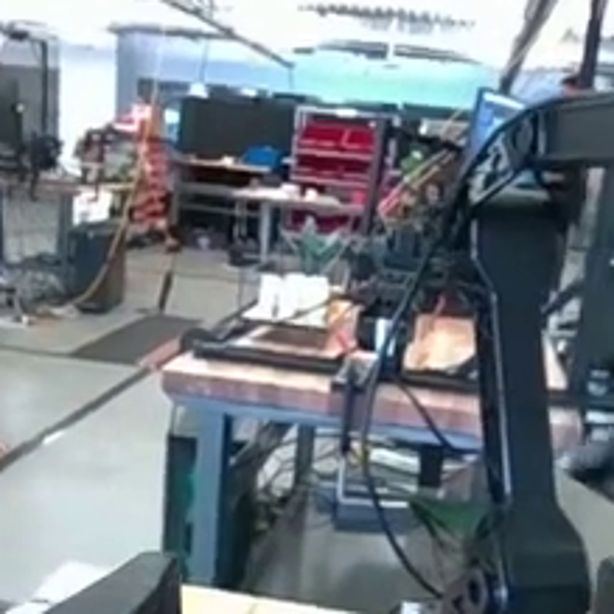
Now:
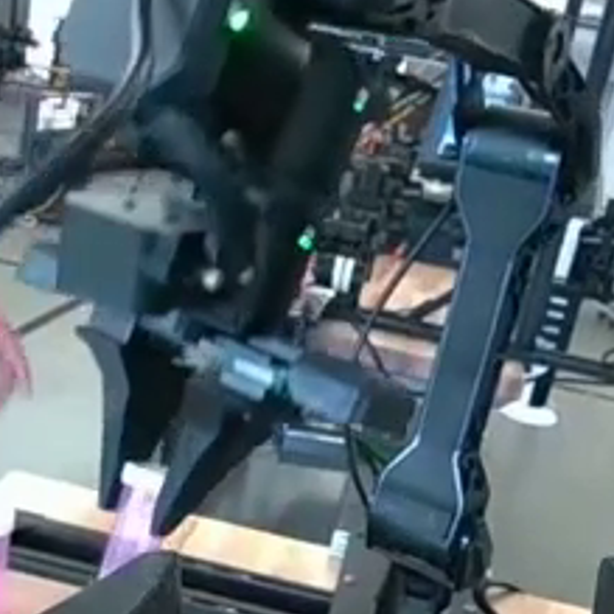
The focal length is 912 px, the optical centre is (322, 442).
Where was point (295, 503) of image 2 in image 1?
[357, 574]
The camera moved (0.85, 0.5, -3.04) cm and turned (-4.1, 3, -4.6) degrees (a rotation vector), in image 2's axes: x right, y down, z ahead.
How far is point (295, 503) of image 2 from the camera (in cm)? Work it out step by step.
Same point in image 1: (357, 574)
Lens distortion: small
Corrected for the turn = (357, 574) rotated by (4.1, -3, 4.6) degrees = (301, 508)
Shift in x = 301 − 295 = 6 px, too small to triangulate
Estimated depth ≈ 275.4 cm
